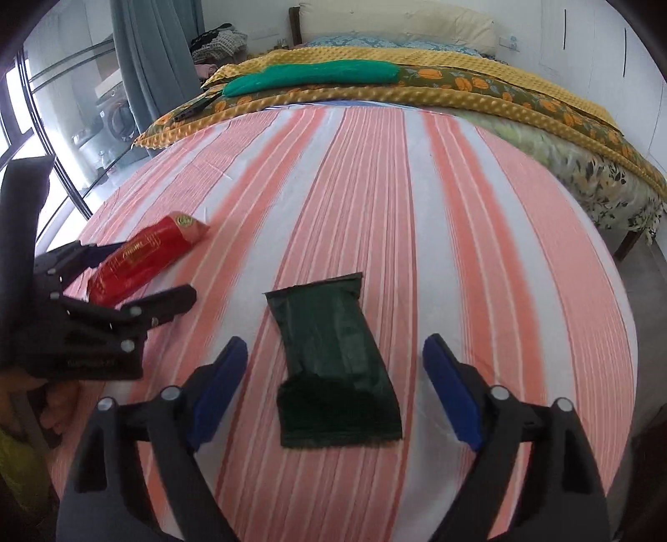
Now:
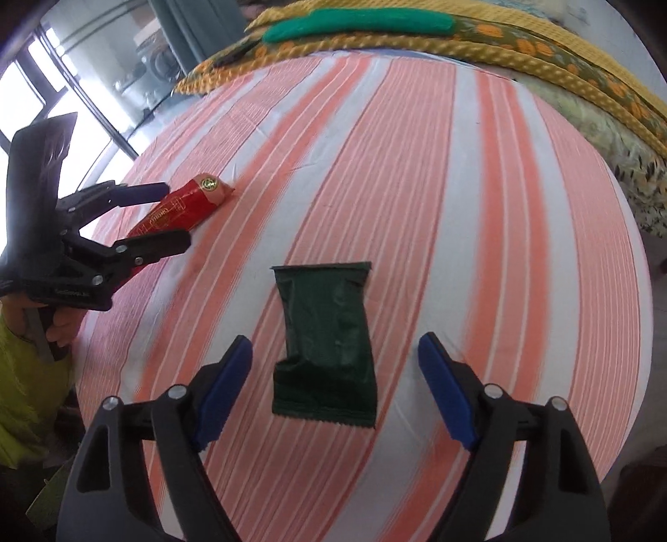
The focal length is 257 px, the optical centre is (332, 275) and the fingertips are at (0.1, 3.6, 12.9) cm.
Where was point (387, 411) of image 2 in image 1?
[411, 418]
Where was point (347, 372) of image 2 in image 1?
[359, 379]
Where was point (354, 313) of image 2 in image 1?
[355, 320]
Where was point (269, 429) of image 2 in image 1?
[284, 468]
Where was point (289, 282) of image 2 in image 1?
[282, 304]
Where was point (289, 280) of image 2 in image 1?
[282, 302]
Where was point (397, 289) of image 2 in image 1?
[391, 303]
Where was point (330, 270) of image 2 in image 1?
[323, 285]
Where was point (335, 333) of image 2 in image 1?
[339, 342]
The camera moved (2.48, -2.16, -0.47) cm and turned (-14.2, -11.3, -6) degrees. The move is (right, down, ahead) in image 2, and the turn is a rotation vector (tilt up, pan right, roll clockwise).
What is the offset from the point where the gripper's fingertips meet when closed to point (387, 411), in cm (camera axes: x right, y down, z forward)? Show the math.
Match in image 1: (411, 418)
Lens distortion: large, but it has little effect on this depth
Corrected for the turn = (411, 418) rotated by (14.2, 11.3, 6) degrees = (447, 360)
Shift in x = 447 - 387 = 60 px
Pixels from centre = 447 - 332 = 115 px
Depth = (focal length × move right - pixels from centre × move ahead) / shift = (257 × 2.48 - 115 × (-0.47)) / 60 = (637.36 - (-54.05)) / 60 = 691.41 / 60 = 11.5 cm
Right of the camera ≈ 2.8 cm
Down from the camera ≈ 6.8 cm
Offset = (right, down, depth) - fingertips = (2.8, 6.8, 11.5) - (0.1, 3.6, 12.9) = (2.7, 3.2, -1.4) cm
Would the fingertips close on that exact spot? no
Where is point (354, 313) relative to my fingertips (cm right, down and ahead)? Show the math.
Match in image 1: (355, 320)
Lens distortion: small
Corrected for the turn = (355, 320) rotated by (14.2, 11.3, 6) degrees = (406, 261)
Shift in x = 406 - 354 = 52 px
Pixels from centre = 406 - 332 = 74 px
Depth = (focal length × move right - pixels from centre × move ahead) / shift = (257 × 2.48 - 74 × (-0.47)) / 52 = (637.36 - (-34.78)) / 52 = 672.14 / 52 = 12.9 cm
Right of the camera = (x - centre x) × depth / focal length = (354 - 332) × 12.9 / 257 = 1.1 cm
Down from the camera = (y - centre y) × depth / focal length = (313 - 275) × 12.9 / 257 = 1.9 cm
Offset = (right, down, depth) - fingertips = (1.1, 1.9, 12.9) - (0.1, 3.6, 12.9) = (1.0, -1.7, 0.0) cm
Would the fingertips close on that exact spot? maybe
